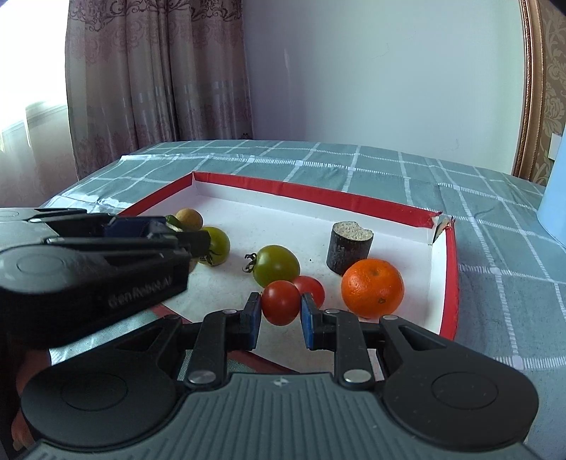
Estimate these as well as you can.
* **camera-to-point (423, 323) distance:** 16.4 centimeters
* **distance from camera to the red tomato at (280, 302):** 12.6 centimeters
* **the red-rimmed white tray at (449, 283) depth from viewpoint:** 16.1 centimeters
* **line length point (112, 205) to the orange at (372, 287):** 38.9 centimeters
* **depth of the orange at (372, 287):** 16.3 centimeters
